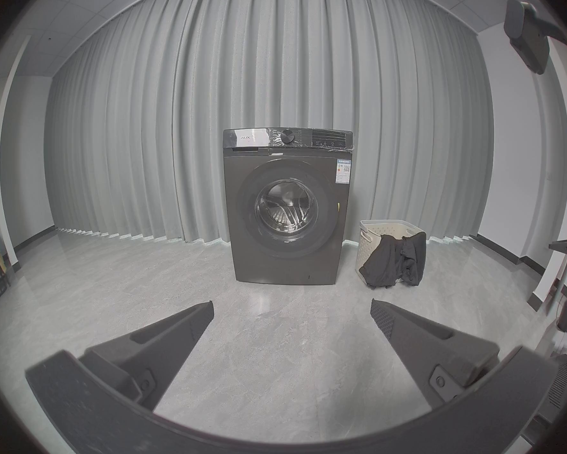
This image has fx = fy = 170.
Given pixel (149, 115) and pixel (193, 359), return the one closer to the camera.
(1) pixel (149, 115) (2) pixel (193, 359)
2
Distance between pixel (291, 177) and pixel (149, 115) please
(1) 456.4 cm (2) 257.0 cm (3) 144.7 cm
3
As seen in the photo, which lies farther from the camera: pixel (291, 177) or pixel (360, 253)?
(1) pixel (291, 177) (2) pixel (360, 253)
2
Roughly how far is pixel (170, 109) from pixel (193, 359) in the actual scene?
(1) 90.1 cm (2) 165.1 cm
2
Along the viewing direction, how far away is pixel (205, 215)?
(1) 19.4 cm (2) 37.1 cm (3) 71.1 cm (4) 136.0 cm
4
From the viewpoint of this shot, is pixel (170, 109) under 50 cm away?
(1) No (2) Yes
1
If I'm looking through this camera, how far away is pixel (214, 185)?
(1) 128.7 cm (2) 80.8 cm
1
